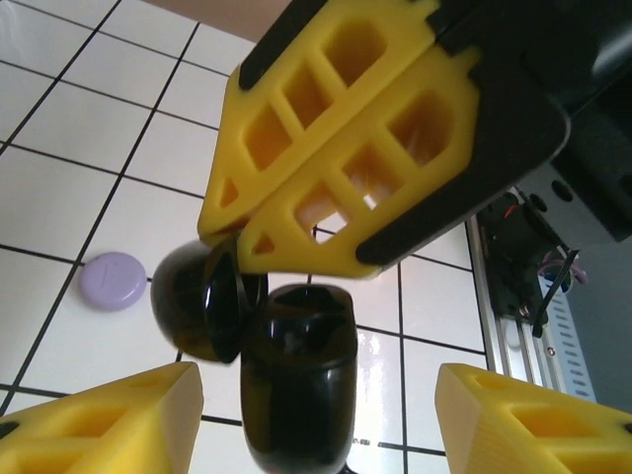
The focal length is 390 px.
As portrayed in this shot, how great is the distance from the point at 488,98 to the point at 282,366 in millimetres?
54

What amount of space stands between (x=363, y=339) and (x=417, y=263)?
12.1cm

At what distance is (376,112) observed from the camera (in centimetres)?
7.0

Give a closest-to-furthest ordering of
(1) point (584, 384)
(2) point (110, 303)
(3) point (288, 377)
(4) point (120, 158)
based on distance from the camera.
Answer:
(3) point (288, 377)
(2) point (110, 303)
(4) point (120, 158)
(1) point (584, 384)

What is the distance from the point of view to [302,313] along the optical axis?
83mm

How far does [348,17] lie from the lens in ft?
0.229

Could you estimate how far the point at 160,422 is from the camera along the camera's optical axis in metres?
0.071

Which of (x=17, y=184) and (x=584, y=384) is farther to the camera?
(x=584, y=384)

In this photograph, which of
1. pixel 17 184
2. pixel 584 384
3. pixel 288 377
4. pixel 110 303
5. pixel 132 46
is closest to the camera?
pixel 288 377

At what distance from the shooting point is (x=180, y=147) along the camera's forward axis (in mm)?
418

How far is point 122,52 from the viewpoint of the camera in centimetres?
46.3

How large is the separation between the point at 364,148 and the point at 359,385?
12.30 inches

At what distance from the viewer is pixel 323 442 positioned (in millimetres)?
67

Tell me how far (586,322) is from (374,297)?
29.8 cm

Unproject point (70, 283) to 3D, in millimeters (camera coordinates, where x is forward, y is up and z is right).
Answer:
(311, -36, -196)

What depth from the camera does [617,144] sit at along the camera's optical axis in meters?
0.078

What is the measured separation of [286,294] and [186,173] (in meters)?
0.349

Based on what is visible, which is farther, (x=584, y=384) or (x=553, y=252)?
(x=553, y=252)

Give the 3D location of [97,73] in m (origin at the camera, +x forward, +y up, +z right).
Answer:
(0.433, 0.186, -0.243)

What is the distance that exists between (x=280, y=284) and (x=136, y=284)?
0.415 feet

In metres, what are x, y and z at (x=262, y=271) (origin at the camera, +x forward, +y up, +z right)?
(0.083, -0.007, -0.011)

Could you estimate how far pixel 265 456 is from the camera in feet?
0.231

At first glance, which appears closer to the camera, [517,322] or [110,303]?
[110,303]
